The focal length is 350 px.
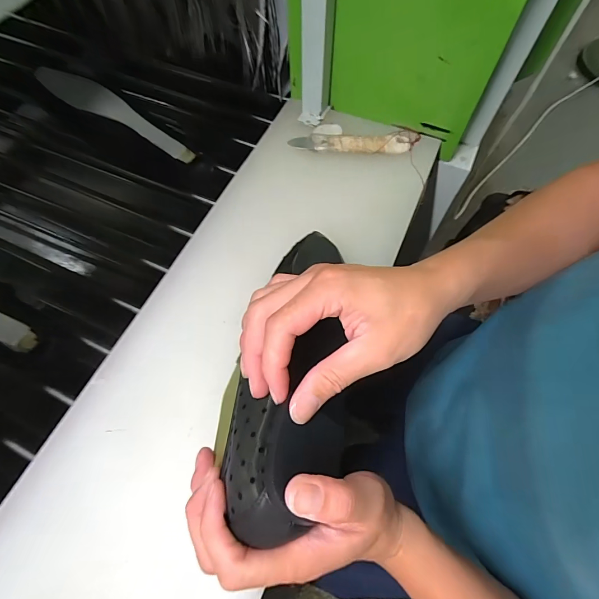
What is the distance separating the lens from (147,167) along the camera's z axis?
55.3 cm

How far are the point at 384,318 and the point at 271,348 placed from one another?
0.250 ft

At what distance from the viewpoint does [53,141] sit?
57.0 centimetres

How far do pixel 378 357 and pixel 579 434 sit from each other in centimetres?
12.2

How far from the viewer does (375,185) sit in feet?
1.547

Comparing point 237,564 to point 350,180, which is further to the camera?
point 350,180

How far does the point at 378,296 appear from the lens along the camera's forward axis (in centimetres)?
22.9

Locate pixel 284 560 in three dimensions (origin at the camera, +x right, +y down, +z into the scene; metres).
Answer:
(-0.009, 0.158, 0.213)

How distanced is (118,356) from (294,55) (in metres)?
0.448

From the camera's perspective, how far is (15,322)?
0.402 meters

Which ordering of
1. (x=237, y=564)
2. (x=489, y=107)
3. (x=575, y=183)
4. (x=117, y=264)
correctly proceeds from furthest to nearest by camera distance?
(x=117, y=264), (x=489, y=107), (x=575, y=183), (x=237, y=564)

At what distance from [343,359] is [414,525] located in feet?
0.494

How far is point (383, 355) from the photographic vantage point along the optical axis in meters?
0.231

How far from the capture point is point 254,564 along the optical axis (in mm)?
206

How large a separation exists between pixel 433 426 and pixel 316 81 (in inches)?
18.20

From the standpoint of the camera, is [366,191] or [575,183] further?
[366,191]

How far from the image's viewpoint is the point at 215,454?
0.924 feet

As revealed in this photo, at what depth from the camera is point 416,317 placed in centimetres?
23.4

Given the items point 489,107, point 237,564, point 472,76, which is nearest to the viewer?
point 237,564

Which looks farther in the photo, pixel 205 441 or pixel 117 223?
pixel 117 223

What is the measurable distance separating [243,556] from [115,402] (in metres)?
0.218

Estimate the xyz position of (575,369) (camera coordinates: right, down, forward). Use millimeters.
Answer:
(172, 44, 220)

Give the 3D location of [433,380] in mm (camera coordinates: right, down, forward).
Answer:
(143, 87, 377)
